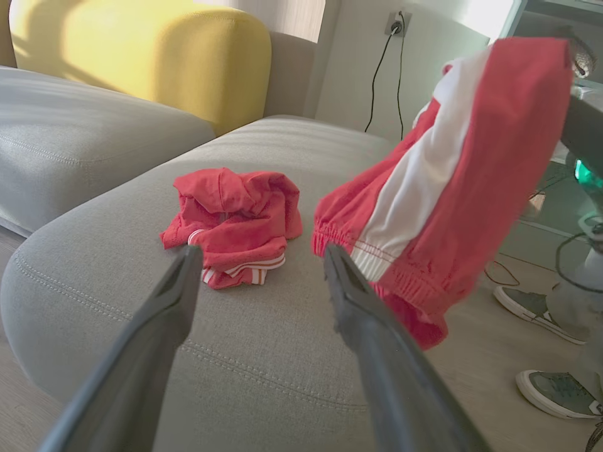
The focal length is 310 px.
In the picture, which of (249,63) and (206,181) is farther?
(249,63)

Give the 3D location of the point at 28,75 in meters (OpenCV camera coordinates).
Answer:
(-0.963, -0.533, 0.957)

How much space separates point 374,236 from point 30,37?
1.669m

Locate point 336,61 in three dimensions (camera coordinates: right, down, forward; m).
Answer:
(0.150, -0.721, 1.341)

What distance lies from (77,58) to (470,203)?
1458 millimetres

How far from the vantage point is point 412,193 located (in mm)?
142

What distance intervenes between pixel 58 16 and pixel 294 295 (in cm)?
142.7

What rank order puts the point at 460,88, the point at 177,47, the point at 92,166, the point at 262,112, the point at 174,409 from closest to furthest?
the point at 460,88, the point at 174,409, the point at 92,166, the point at 177,47, the point at 262,112

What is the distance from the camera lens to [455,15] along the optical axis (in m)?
1.193

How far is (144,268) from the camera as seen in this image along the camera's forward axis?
0.359 metres

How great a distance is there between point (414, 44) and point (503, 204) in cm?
137.5

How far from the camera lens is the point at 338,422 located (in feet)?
0.987

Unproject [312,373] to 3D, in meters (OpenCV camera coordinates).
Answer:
(0.010, 0.147, 0.313)

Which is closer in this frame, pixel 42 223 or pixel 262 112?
pixel 42 223

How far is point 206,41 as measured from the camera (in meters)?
0.926

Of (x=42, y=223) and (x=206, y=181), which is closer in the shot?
(x=206, y=181)

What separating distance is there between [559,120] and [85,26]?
56.02 inches

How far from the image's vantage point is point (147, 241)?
1.279ft

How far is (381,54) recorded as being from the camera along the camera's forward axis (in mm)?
1293

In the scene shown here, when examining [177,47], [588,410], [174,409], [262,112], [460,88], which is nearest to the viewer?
[460,88]

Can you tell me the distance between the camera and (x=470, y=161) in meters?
0.138

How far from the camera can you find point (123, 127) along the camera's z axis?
0.729 m

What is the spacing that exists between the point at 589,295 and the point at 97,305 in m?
1.088
